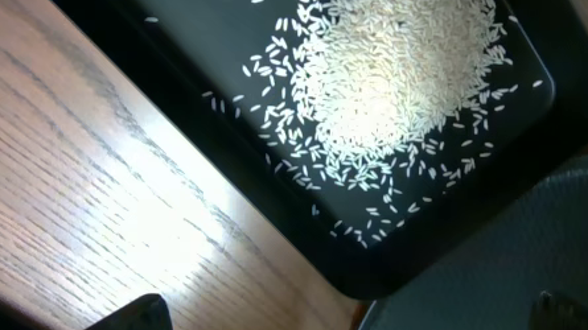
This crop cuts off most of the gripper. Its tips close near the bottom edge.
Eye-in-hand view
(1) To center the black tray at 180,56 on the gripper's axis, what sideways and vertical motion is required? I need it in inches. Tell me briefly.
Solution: Go 3.7 in to the left and 0.9 in up.
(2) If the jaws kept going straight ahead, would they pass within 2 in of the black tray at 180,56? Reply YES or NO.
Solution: NO
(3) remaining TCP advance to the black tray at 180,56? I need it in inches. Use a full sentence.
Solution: The fingertips would come level with the black tray at 180,56 after a forward move of 6.4 in.
